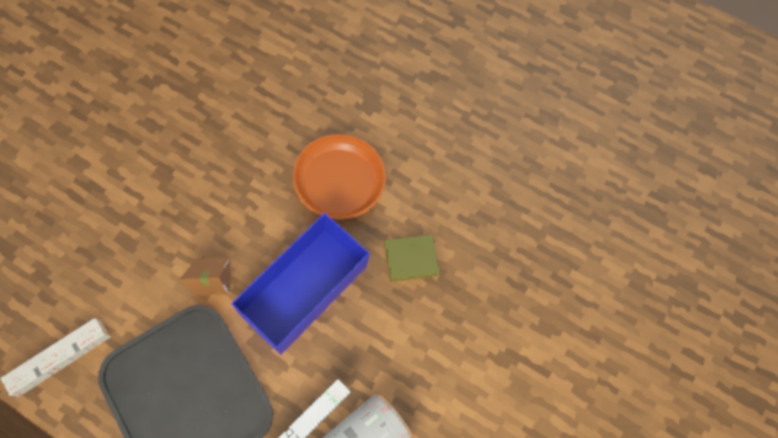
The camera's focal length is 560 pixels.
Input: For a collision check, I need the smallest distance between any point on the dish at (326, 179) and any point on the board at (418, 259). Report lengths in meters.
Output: approx. 0.05 metres
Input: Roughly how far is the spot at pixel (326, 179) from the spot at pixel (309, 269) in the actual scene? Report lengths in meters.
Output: approx. 0.13 metres
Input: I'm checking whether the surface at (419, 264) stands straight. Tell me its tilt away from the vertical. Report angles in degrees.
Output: approx. 90 degrees
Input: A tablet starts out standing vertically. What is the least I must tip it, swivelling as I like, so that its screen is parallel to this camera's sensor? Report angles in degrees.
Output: approx. 68 degrees
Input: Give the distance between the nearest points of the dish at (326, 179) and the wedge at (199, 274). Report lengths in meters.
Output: approx. 0.12 metres
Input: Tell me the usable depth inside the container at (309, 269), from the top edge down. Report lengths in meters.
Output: approx. 0.06 metres
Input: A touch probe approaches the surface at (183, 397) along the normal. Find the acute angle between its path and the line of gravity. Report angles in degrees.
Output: approx. 0 degrees
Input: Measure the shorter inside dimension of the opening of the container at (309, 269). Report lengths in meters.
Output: approx. 0.07 metres
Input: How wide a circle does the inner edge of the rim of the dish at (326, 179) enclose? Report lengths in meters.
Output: approx. 0.12 metres
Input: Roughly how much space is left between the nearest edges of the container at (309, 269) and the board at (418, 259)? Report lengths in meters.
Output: approx. 0.03 metres
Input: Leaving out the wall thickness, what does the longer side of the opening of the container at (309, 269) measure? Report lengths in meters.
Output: approx. 0.16 metres
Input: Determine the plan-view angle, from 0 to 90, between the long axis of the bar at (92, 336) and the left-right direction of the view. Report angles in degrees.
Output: approx. 37 degrees
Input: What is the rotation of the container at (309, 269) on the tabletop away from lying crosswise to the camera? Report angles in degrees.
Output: approx. 48 degrees
